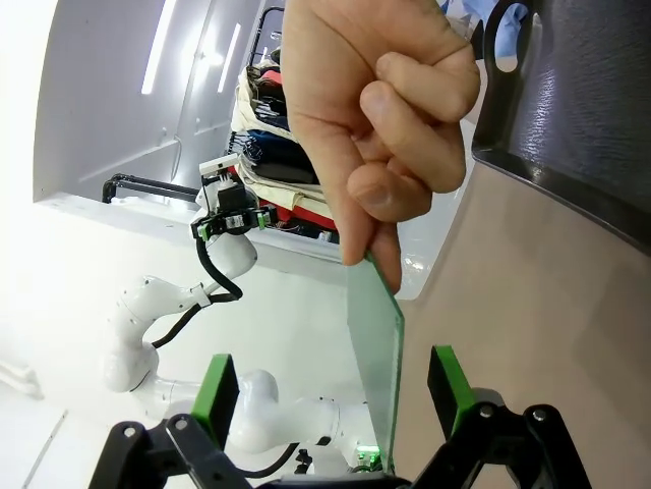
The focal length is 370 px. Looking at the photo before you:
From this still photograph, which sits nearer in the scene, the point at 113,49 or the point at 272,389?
the point at 272,389

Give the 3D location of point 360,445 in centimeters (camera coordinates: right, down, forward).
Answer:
(8.1, 45.0, 77.9)

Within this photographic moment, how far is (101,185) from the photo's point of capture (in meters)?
2.462

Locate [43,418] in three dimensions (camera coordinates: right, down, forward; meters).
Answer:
(-2.376, 1.386, 2.201)

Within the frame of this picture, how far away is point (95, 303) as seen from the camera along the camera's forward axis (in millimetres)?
1915

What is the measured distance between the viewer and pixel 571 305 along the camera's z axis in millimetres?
257

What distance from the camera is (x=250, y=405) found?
0.763 meters

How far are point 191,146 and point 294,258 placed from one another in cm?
320.0

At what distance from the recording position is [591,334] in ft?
0.738

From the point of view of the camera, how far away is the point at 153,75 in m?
2.768

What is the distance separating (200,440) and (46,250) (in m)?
2.375

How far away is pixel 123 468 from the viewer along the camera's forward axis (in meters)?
0.073

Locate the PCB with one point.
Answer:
(378, 347)

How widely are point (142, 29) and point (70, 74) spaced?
92.5 centimetres

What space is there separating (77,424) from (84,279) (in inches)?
60.12

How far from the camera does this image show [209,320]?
191.8cm

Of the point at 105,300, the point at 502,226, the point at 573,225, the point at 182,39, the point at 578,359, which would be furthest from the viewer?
the point at 182,39

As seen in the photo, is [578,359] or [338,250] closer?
[578,359]
